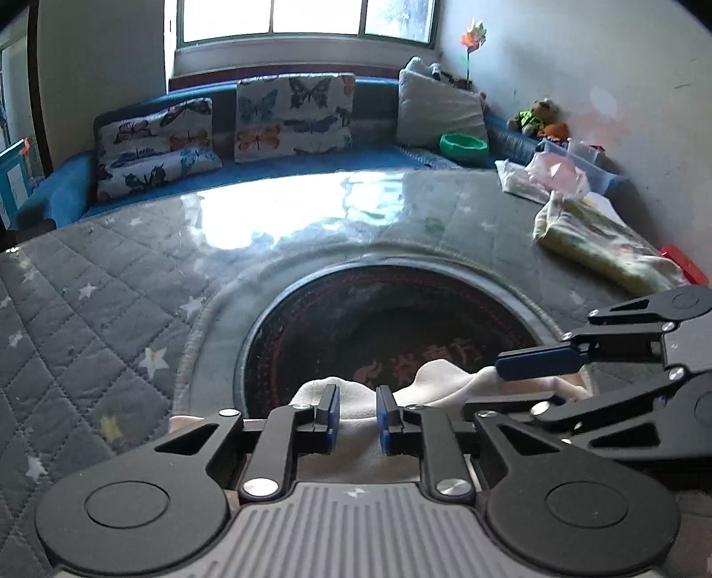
Prompt: Find the depth of the point at x=606, y=361.
Response: Depth: 14 cm.

Prompt: Camera-to-point at x=135, y=524 range?
Response: About 4 cm.

Prompt: What depth does the camera see the point at x=555, y=70 at?
Response: Depth: 132 cm.

